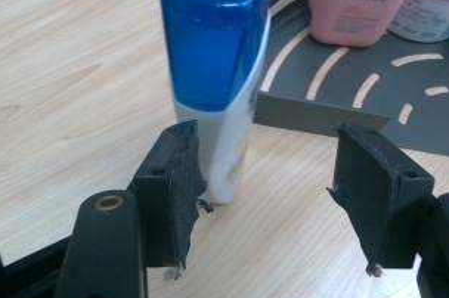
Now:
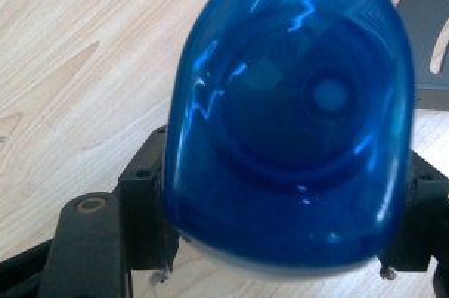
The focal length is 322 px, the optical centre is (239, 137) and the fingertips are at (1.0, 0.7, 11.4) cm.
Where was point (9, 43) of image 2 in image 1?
[27, 56]
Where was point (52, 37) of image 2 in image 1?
[64, 56]
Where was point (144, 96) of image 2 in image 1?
[127, 106]
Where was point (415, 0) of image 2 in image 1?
[341, 69]
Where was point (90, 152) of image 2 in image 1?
[70, 142]
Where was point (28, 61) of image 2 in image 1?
[39, 69]
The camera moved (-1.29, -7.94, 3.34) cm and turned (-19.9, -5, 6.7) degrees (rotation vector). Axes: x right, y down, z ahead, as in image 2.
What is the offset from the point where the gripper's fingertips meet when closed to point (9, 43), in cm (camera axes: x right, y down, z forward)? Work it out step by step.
Match in image 1: (27, 56)
Lens distortion: small
Corrected for the turn = (27, 56) rotated by (19.9, 5, -6.7) degrees = (23, -42)
Disparity in y = -42 - 43 = -85 px
Pixels from centre = -42 - 137 = -179 px
Depth = (focal length * move down - pixels from centre * move ahead) / disparity = (322 * (-7.94) - (-179) * 3.34) / (-85) = (-2556.68 - (-597.86)) / (-85) = -1958.82 / (-85) = 23.0 cm
Right of the camera ~ -16.6 cm
Down from the camera ~ -6.9 cm
Offset = (right, down, depth) - fingertips = (-16.6, -6.9, 23.0) - (1.0, 0.7, 11.4) = (-17.6, -7.6, 11.6) cm
If I closed now, would that point be between the fingertips? no
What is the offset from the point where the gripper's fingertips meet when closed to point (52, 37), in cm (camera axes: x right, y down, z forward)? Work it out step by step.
Match in image 1: (64, 56)
Lens distortion: small
Corrected for the turn = (64, 56) rotated by (19.9, 5, -6.7) degrees = (60, -49)
Disparity in y = -49 - 37 = -86 px
Pixels from centre = -49 - 137 = -186 px
Depth = (focal length * move down - pixels from centre * move ahead) / disparity = (322 * (-7.94) - (-186) * 3.34) / (-86) = (-2556.68 - (-621.24)) / (-86) = -1935.44 / (-86) = 22.5 cm
Right of the camera ~ -13.2 cm
Down from the camera ~ -7.1 cm
Offset = (right, down, depth) - fingertips = (-13.2, -7.1, 22.5) - (1.0, 0.7, 11.4) = (-14.2, -7.8, 11.1) cm
If I closed now, would that point be between the fingertips? no
